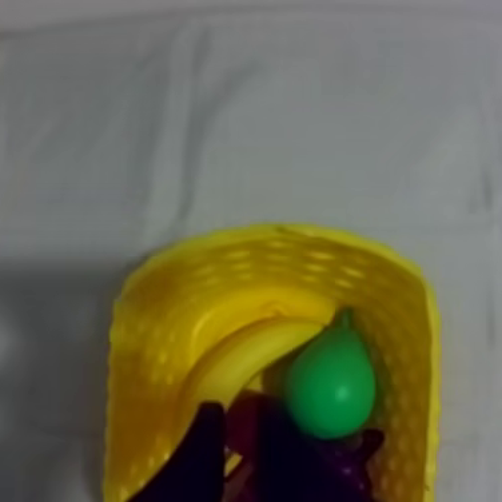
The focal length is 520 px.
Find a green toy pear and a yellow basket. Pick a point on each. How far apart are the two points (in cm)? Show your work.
Green toy pear: at (329, 383), depth ~ 32.2 cm
Yellow basket: at (239, 274), depth ~ 33.6 cm
Difference across the image ~ 9.1 cm
Depth difference = 33.6 - 32.2 = 1.4 cm
Distance = sqrt(difference across the image**2 + depth difference**2) = sqrt(9.1**2 + 1.4**2) = 9.2 cm
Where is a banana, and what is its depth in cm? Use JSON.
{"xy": [270, 338], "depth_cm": 34.7}
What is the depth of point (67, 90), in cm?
44.0
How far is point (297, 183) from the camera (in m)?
0.41
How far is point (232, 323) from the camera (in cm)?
37.2
